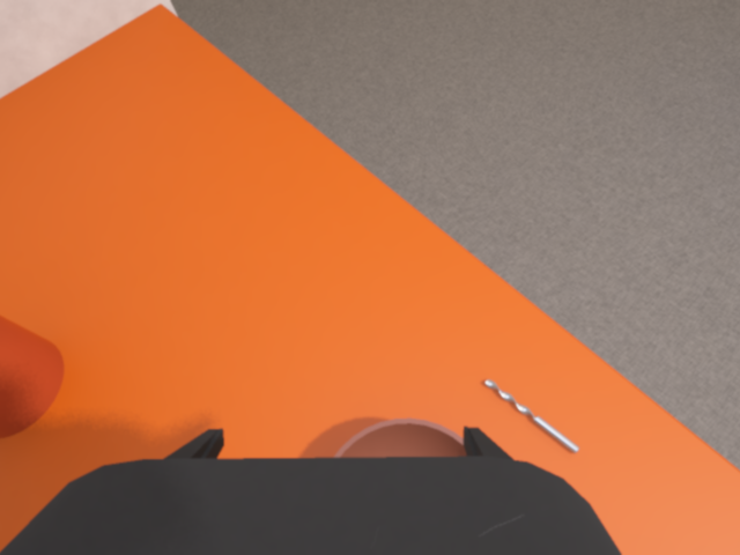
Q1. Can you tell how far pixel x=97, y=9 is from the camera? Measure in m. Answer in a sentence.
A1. Measured from the camera, pixel x=97, y=9 is 0.540 m away.

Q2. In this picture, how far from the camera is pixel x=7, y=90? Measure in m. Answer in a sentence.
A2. The distance from the camera to pixel x=7, y=90 is 0.533 m.

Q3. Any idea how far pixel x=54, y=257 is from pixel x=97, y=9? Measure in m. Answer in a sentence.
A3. Between pixel x=54, y=257 and pixel x=97, y=9, the distance is 0.288 m.

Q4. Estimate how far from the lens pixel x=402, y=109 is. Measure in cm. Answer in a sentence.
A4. Pixel x=402, y=109 sits 132.7 cm from the camera.

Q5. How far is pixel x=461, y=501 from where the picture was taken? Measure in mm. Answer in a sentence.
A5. From the viewpoint of this photo, pixel x=461, y=501 is 69 mm away.

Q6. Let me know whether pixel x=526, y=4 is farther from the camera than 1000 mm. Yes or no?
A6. Yes.

